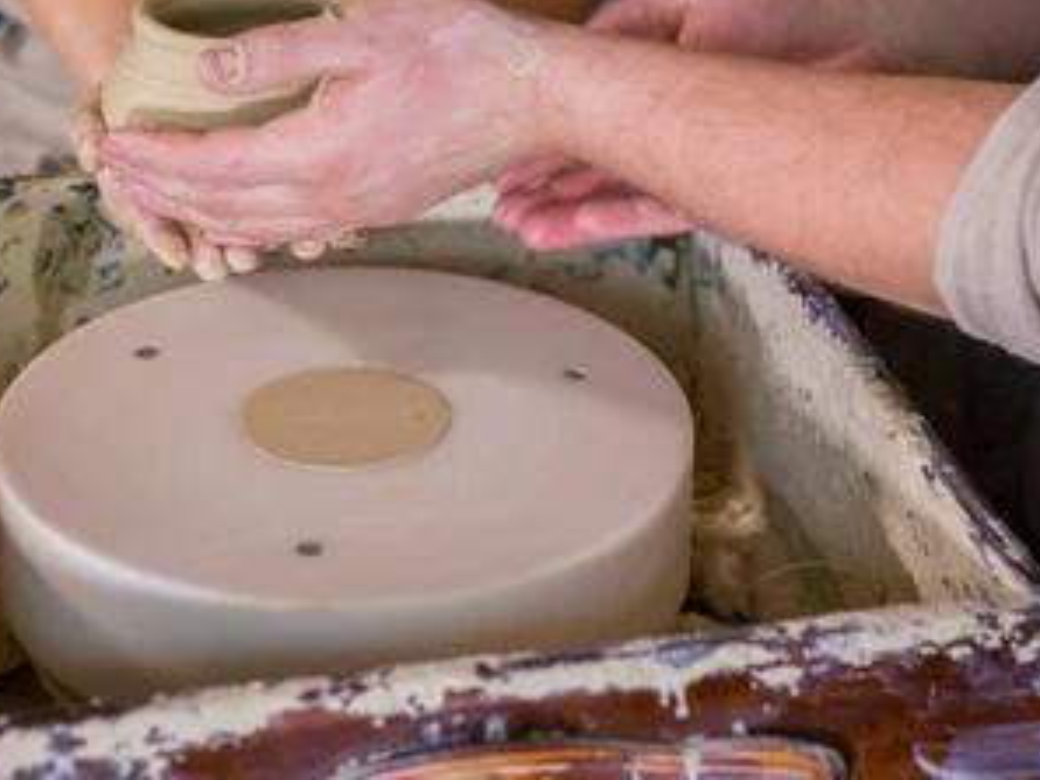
[INFO] the white clay disc at (337, 484) camera distance: 1.55m
[INFO] measured distance the white clay disc at (337, 484) to the clay pot at (197, 33): 0.24m
[INFO] depth at the clay pot at (197, 33): 1.68m
